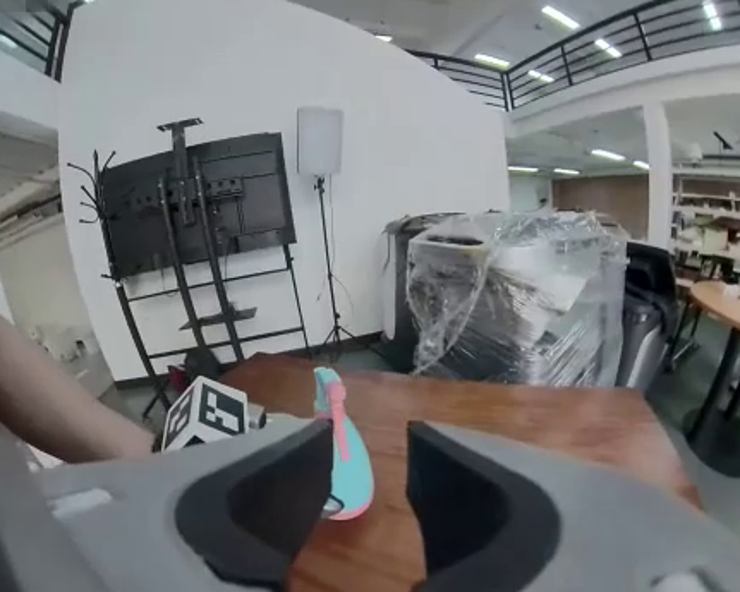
3D distance between the surface at <610, 313> and the surface at <342, 531>: 0.87 m
true distance the surface at <327, 55> to the surface at <517, 107>: 3.52 m
lens-to-surface at <306, 261> distance: 1.60 m
the surface at <495, 232>–the surface at <306, 261> distance: 1.24 m
the surface at <327, 55> distance from viewpoint: 1.35 m
depth of the surface at <495, 232>: 0.59 m
the surface at <610, 313> range from camera: 0.61 m
